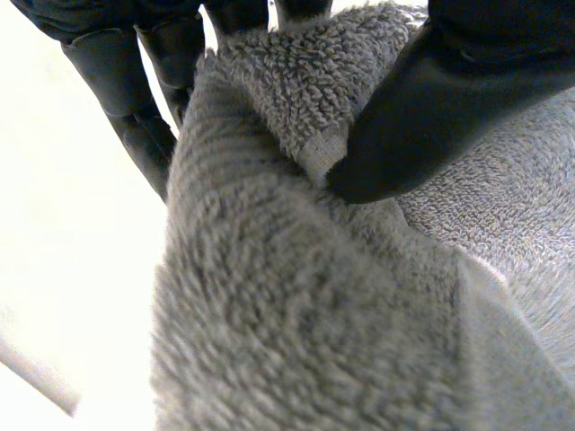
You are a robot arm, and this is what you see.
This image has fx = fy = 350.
Between the spot at (125, 340) and the spot at (28, 181), the object deeper in the scene is the spot at (125, 340).
From the lens, the spot at (154, 217) is about 54 centimeters away.
The distance from the camera to the spot at (20, 387) is 48 centimeters.
Taking depth into account, the spot at (56, 83) and the spot at (154, 217) are 22 centimeters apart.
The estimated depth of the spot at (80, 233) from the camera is 51 centimeters.
